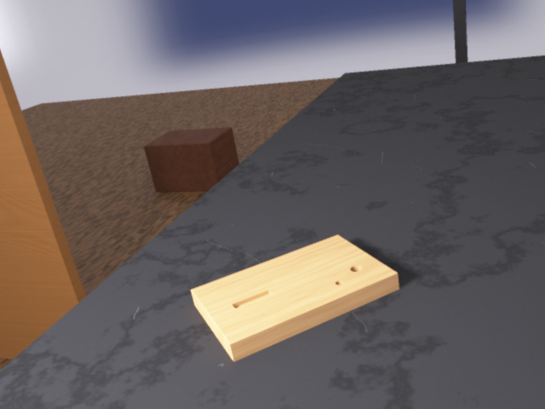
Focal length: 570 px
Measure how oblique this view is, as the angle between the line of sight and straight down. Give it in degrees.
68

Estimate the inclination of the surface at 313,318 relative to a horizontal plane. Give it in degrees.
90

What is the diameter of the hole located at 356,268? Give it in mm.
9

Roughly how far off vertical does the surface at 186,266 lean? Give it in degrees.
90

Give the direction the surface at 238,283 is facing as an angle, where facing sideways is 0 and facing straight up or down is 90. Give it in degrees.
90

